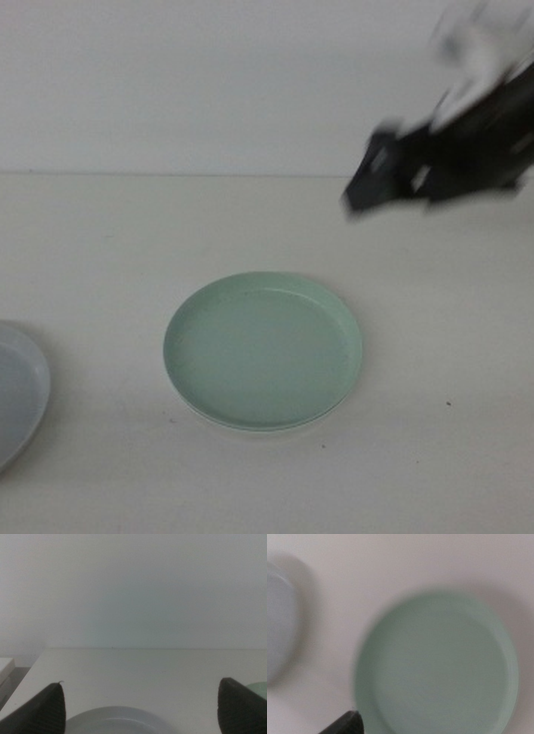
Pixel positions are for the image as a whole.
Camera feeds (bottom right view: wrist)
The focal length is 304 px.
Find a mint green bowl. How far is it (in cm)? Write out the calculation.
Pixel: (438, 679)
Endpoints: (354, 681), (518, 681)
Size in the image = 518 - 354 = 164 px
Actual size ≈ 19.2 cm
Distance = focal length × actual size / size in the image = 304 × 19.2 / 164 = 35.6 cm
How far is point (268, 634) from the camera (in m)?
0.462
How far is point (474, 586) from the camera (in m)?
0.369
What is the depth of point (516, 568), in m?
0.357
